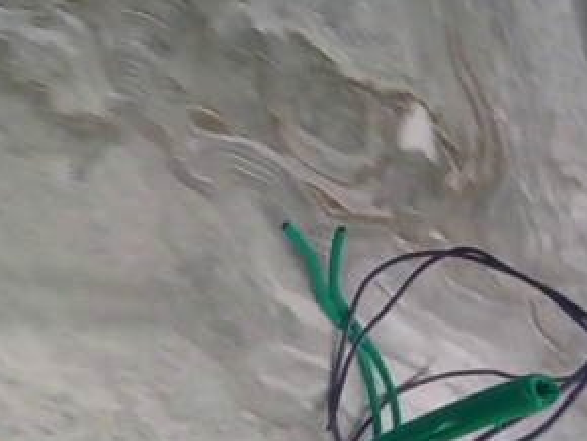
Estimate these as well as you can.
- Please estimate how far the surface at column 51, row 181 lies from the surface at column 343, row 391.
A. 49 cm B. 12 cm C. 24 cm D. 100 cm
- B.
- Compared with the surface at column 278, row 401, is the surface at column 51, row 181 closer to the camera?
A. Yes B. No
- A.
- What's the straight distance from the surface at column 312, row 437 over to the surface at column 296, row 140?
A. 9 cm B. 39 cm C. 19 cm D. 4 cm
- A.
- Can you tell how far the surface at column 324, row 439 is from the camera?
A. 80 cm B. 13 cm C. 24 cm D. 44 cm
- C.
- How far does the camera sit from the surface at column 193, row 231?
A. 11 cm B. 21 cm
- B.
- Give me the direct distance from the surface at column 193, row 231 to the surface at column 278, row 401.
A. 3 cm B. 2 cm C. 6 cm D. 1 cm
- C.
